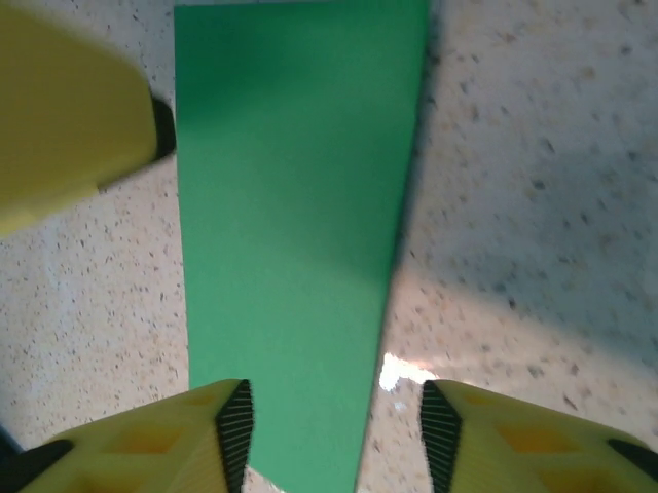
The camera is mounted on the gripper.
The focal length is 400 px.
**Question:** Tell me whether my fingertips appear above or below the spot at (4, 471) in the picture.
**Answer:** above

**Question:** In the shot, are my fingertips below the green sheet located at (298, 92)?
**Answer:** yes

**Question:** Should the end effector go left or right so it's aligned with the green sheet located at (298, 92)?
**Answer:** left

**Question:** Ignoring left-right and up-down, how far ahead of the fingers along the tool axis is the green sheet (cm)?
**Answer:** 8.5 cm

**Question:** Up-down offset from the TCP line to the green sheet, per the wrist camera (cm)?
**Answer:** 5.9 cm up

